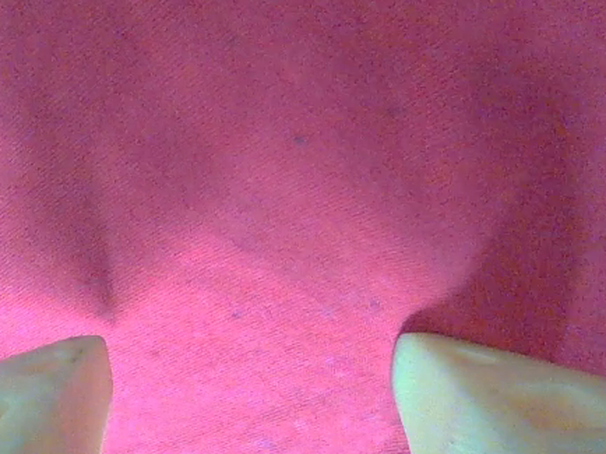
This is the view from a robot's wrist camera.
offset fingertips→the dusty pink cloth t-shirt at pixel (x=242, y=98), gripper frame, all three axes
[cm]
About 0.2 centimetres to the left, 4.5 centimetres up and 0.6 centimetres forward.

